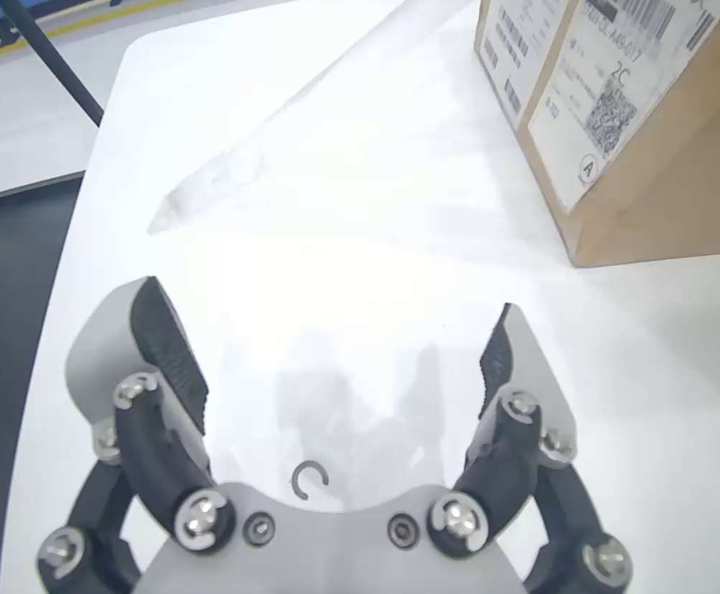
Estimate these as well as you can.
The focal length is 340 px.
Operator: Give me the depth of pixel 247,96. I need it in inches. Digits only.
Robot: 11.5
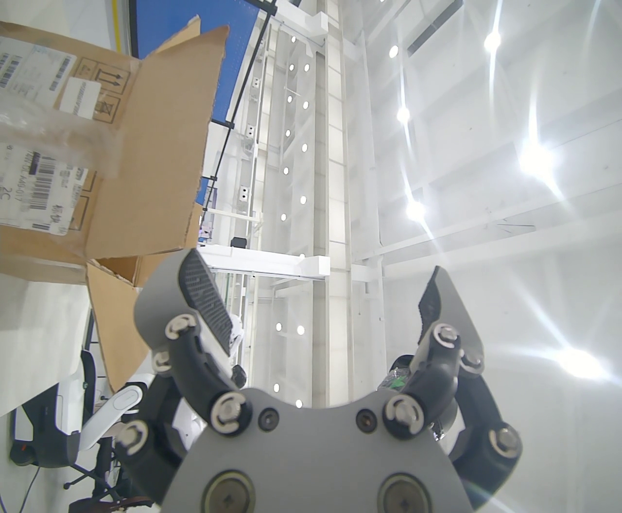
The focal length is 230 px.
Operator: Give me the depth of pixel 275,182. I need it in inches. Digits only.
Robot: 260.2
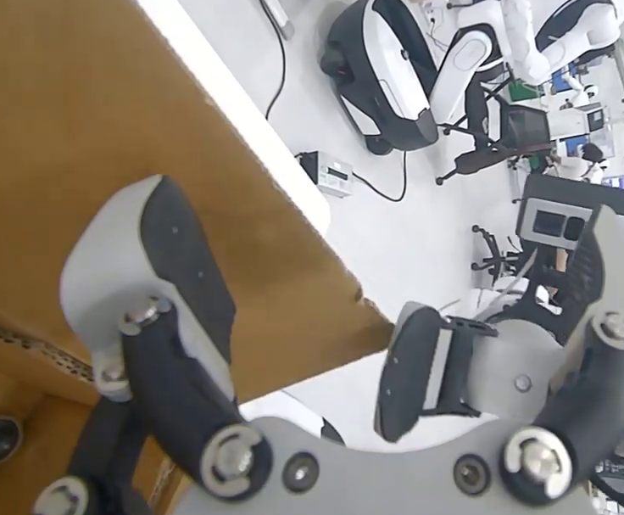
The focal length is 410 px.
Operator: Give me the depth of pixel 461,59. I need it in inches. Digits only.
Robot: 61.4
